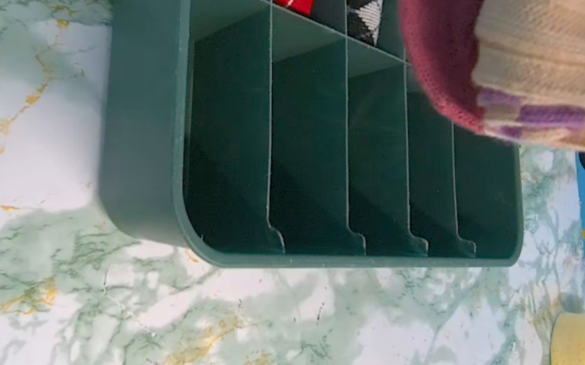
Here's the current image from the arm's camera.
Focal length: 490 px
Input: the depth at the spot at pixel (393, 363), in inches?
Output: The z-distance from the camera to the spot at pixel (393, 363) is 16.5 inches.
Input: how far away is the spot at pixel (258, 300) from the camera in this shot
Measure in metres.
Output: Seen from the camera, the spot at pixel (258, 300) lies at a depth of 0.317 metres.
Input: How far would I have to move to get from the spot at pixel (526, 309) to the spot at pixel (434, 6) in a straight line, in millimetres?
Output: The estimated distance from the spot at pixel (434, 6) to the spot at pixel (526, 309) is 552 millimetres.
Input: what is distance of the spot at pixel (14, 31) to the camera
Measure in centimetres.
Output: The estimated depth of the spot at pixel (14, 31) from the camera is 20.9 centimetres.
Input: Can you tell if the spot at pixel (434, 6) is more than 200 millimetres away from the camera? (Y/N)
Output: N
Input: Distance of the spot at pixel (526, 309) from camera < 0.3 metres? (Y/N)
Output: N
